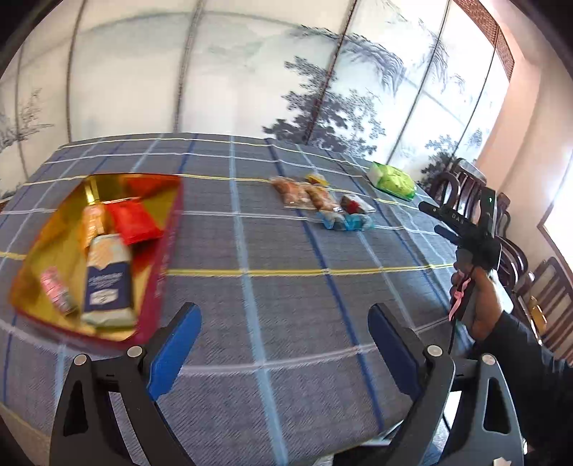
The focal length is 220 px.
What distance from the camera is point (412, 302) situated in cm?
28.5

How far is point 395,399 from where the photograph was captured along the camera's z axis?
172 mm

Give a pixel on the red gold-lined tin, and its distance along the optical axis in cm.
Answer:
[157, 287], 17.7 cm

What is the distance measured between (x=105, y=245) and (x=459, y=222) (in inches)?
18.89

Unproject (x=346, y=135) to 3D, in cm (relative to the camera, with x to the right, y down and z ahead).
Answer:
(25.8, -45.8, 82.8)

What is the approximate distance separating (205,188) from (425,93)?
1110mm

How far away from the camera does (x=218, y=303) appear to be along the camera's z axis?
214 mm

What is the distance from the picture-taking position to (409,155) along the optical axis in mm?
998

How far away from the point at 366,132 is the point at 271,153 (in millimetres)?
558

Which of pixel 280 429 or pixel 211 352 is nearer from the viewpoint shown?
pixel 280 429

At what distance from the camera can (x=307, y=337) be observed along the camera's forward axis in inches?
8.33

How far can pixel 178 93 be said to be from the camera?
0.552 m

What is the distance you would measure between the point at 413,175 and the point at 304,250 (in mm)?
1161

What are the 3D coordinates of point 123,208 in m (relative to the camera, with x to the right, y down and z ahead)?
(-0.216, -0.048, 0.234)

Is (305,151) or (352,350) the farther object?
(305,151)

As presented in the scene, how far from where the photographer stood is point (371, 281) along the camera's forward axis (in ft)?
0.963

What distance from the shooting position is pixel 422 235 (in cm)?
44.7

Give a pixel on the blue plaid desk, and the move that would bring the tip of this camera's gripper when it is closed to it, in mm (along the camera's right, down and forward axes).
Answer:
(287, 251), offset (3, -25, 165)

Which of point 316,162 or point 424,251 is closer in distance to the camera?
point 424,251
